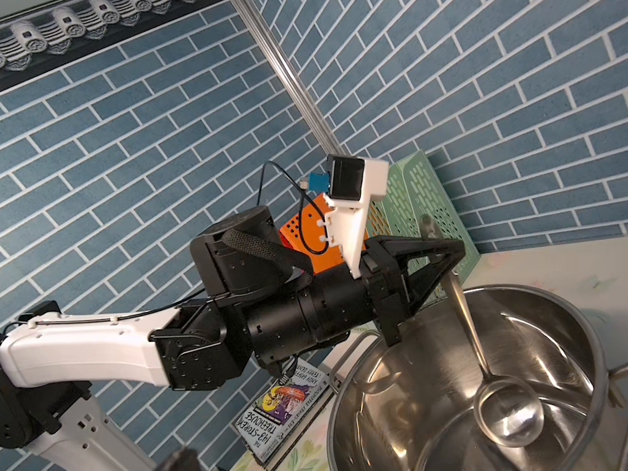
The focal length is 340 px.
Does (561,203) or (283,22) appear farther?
(283,22)

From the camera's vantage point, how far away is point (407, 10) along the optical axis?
2.101 ft

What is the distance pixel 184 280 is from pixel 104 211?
0.679ft

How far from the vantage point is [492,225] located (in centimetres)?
76.3

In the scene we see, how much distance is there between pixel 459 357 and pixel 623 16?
1.542 ft

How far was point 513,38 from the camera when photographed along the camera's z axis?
1.799 feet

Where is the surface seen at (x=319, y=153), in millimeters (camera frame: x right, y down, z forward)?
(17, -205, 953)

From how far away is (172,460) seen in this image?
3.19 inches

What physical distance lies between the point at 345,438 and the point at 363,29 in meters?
0.703

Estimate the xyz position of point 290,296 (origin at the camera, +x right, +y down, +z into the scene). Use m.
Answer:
(-0.019, 0.049, 0.285)

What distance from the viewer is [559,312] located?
30.4 centimetres

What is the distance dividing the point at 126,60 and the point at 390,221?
0.661m

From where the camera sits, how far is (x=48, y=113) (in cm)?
70.5

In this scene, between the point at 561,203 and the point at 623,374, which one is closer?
the point at 623,374

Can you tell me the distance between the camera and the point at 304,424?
0.663 meters

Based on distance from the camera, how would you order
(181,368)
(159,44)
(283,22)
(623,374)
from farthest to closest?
(283,22)
(159,44)
(181,368)
(623,374)

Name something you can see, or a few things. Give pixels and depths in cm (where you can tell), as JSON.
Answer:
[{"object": "spoon", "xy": [508, 416]}, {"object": "pot", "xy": [363, 453], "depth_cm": 35.5}]

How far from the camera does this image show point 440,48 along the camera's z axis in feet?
2.086
